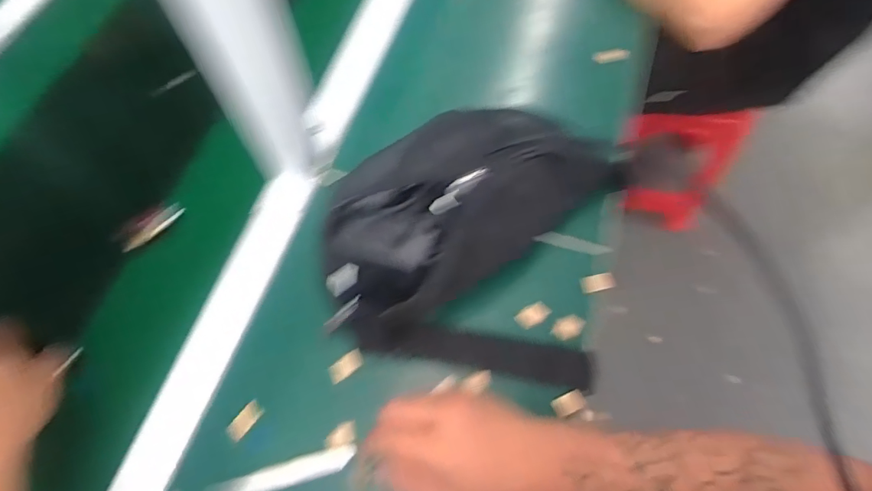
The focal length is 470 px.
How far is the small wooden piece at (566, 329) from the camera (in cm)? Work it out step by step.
Edges: (552, 328), (584, 327)
True size: about 2.9 cm
Size in the image = sqrt((584 - 552)^2 + (328 - 327)^2) = 32 px
Depth = focal length * true size / size in the image = 470 * 2.9 / 32 = 42.6 cm
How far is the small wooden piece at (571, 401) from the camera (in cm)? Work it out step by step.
Edges: (554, 411), (584, 396)
True size: about 2.9 cm
Size in the image = sqrt((584 - 554)^2 + (411 - 396)^2) = 34 px
Depth = focal length * true size / size in the image = 470 * 2.9 / 34 = 40.1 cm
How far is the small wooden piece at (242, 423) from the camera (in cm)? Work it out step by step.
Edges: (259, 405), (229, 438)
True size: about 3.7 cm
Size in the image = sqrt((259 - 229)^2 + (438 - 405)^2) = 45 px
Depth = focal length * true size / size in the image = 470 * 3.7 / 45 = 38.6 cm
